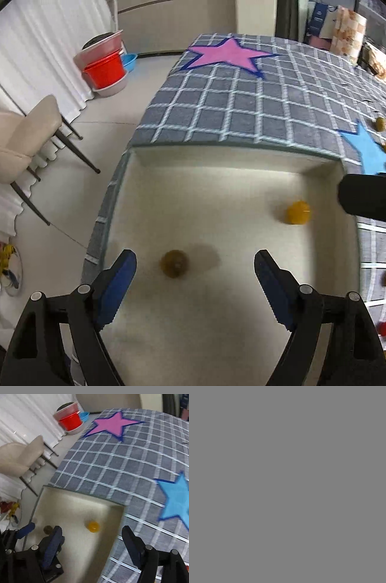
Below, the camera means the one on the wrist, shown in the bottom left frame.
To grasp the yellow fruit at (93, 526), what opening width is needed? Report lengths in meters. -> 0.024 meters
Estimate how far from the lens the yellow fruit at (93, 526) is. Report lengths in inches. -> 6.9 inches
